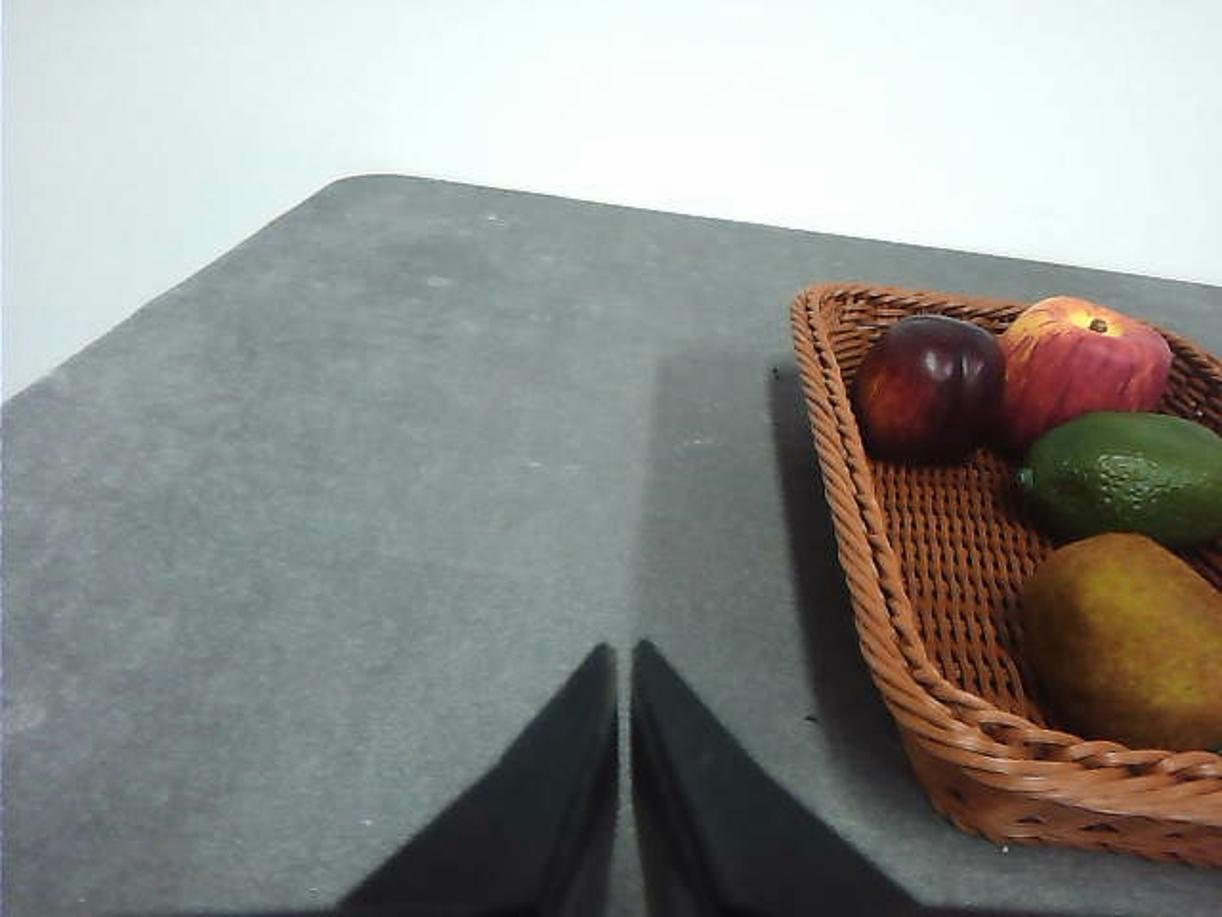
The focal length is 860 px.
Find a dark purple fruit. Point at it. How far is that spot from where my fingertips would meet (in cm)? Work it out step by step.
Where the fingertips would meet: pixel (632, 667), depth ≈ 12.3 cm
Dark purple fruit: pixel (928, 383), depth ≈ 36.0 cm
Ahead = object depth - fingertip depth = 36.0 - 12.3 = 23.7 cm
Right of the fingertips ≈ 12.4 cm
Down from the fingertips ≈ -6.1 cm
Straight-line distance = √(ahead² + right² + down²) = √(23.7² + 12.4² + (-6.1)²) = 27.4 cm
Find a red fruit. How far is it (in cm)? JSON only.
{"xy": [1083, 360], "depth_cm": 35.9}
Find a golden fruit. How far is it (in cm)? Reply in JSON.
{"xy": [1125, 640], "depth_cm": 24.3}
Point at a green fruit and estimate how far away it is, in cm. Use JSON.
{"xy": [1125, 476], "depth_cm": 31.9}
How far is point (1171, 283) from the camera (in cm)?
69.9
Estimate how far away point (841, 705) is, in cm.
27.5
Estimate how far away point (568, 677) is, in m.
0.272
